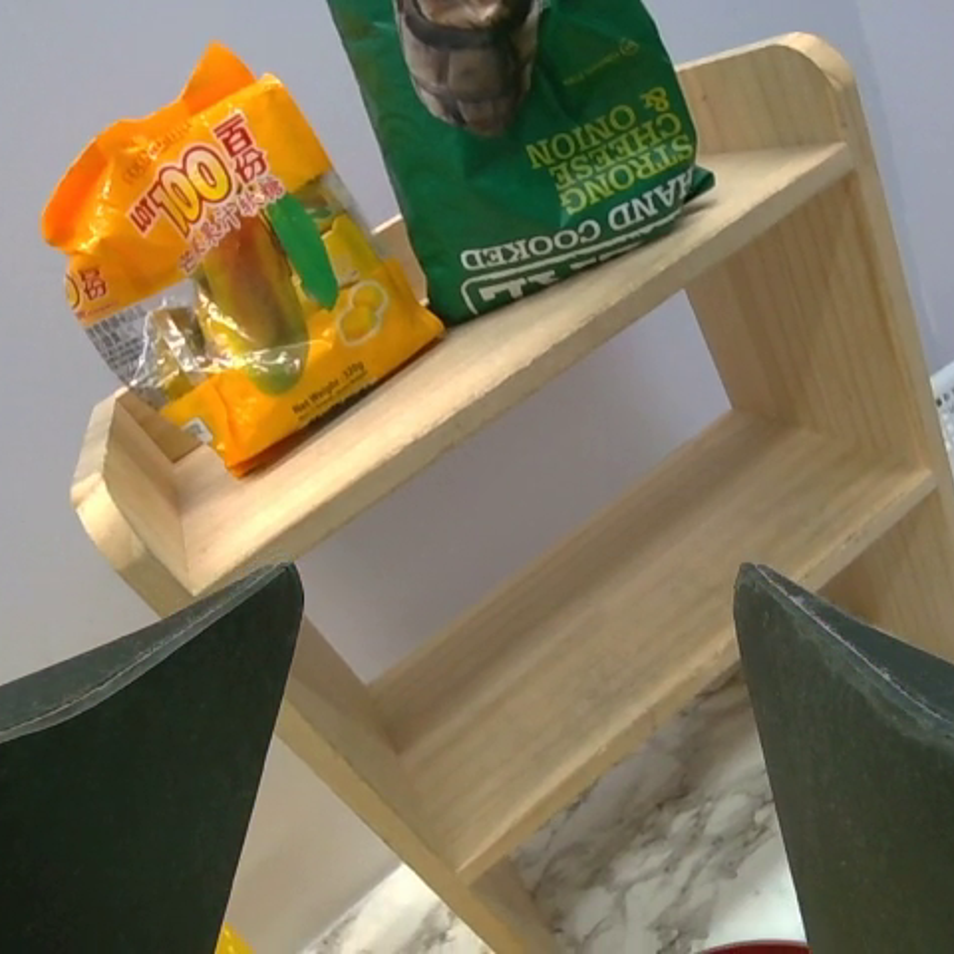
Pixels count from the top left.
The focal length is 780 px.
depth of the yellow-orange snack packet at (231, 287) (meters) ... 0.366
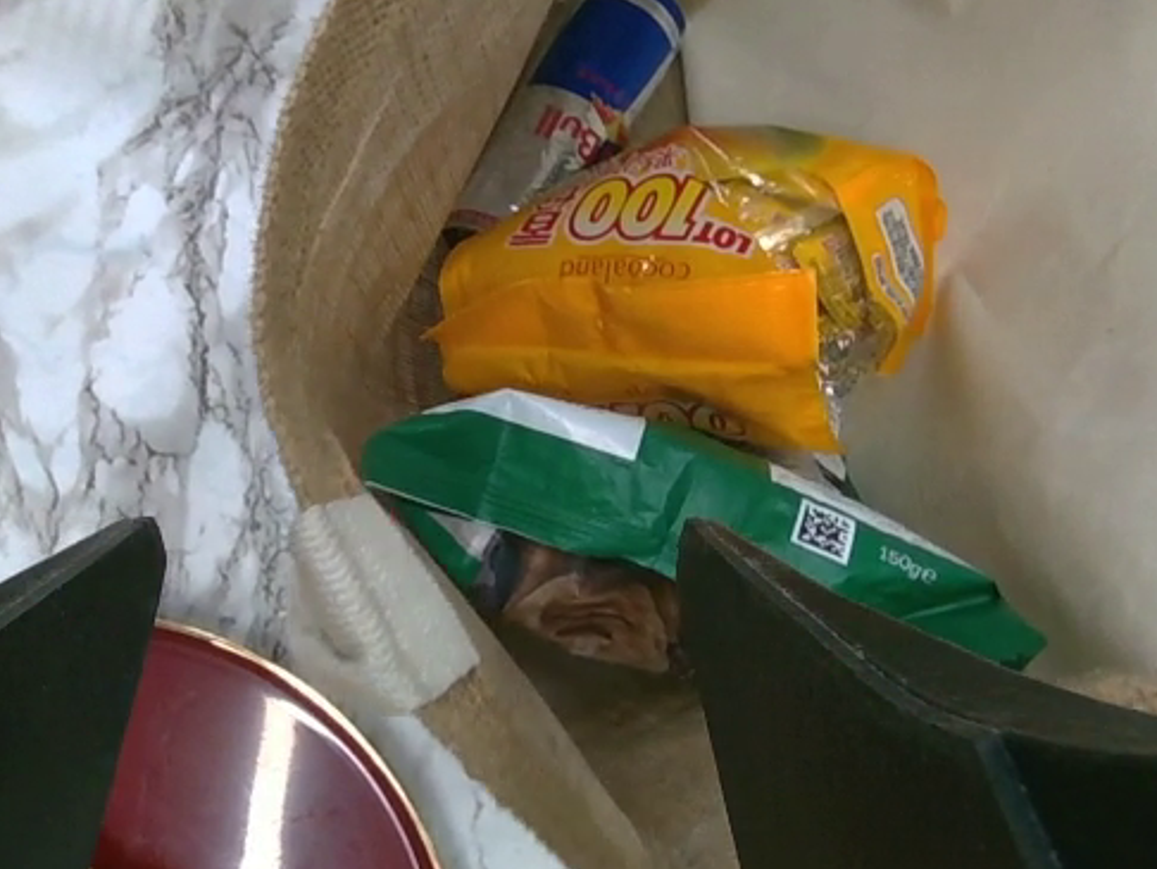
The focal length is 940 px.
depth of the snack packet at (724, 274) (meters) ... 0.273
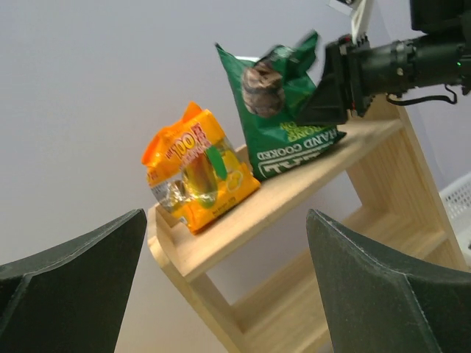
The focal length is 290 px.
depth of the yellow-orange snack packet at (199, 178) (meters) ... 0.432
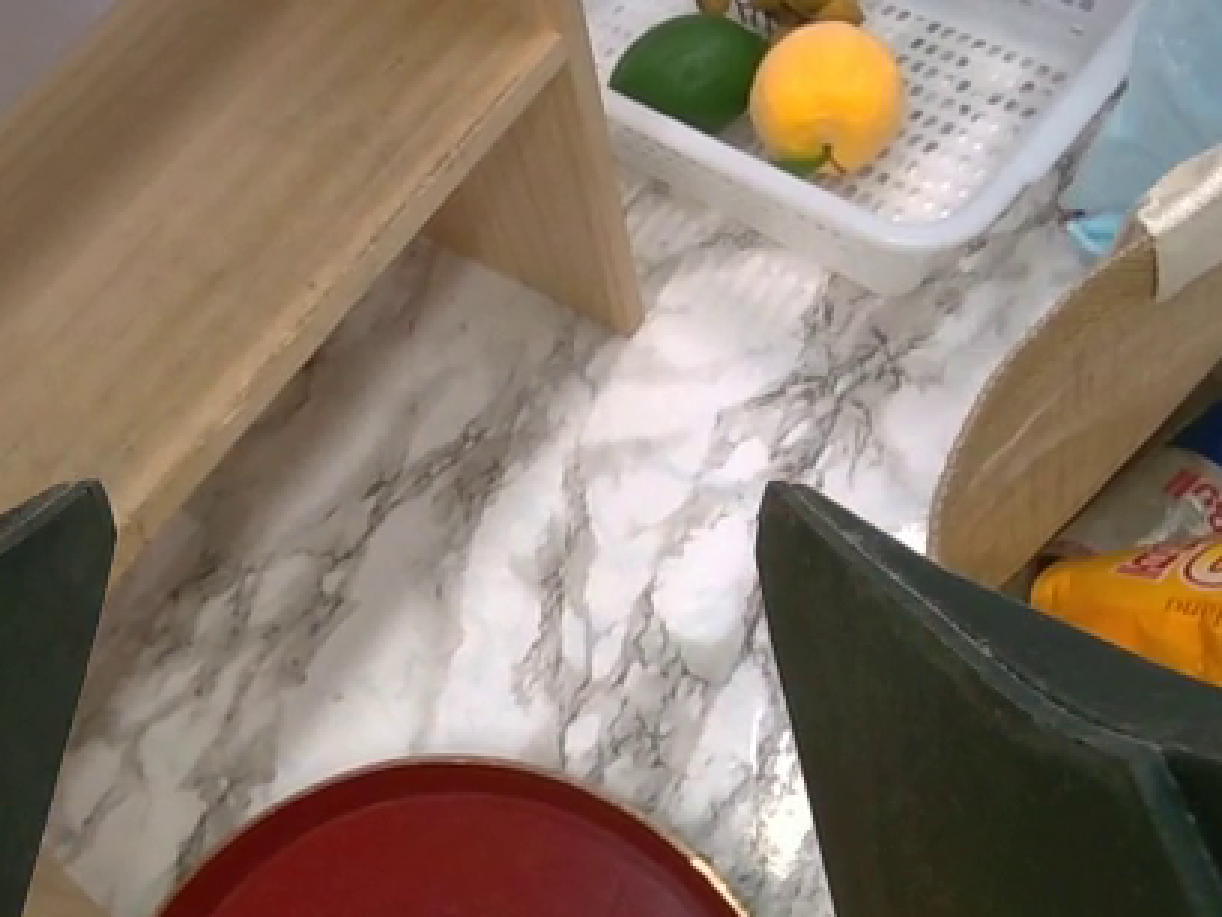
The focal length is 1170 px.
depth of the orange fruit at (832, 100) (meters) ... 0.582
